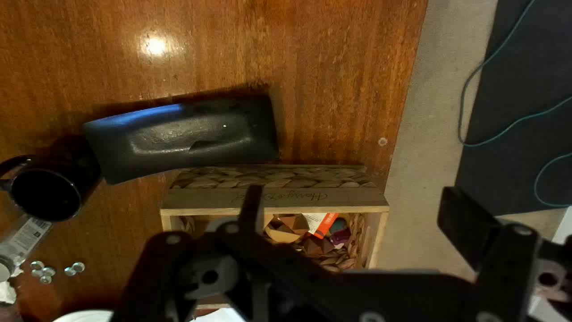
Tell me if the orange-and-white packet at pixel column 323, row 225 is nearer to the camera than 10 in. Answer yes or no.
No.
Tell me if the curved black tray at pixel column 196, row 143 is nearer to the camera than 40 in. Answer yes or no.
Yes.
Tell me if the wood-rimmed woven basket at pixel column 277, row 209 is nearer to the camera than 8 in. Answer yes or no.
No.
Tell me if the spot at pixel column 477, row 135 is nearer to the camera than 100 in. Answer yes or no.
Yes.
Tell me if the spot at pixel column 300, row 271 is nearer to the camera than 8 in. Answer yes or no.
Yes.
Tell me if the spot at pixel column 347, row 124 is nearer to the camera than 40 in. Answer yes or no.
Yes.
